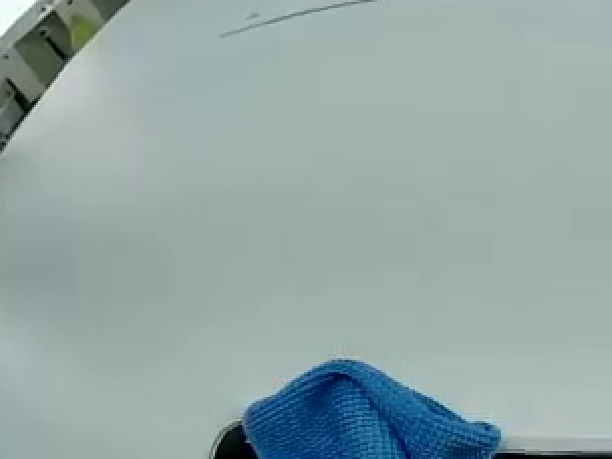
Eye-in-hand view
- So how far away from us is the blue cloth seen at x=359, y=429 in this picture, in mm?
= 96
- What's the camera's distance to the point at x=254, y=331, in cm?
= 17.4
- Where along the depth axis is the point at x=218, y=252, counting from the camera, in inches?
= 8.2
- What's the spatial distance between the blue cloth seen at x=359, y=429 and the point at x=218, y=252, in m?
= 0.131
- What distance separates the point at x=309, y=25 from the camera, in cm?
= 31.7
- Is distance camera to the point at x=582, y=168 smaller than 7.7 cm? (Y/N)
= N
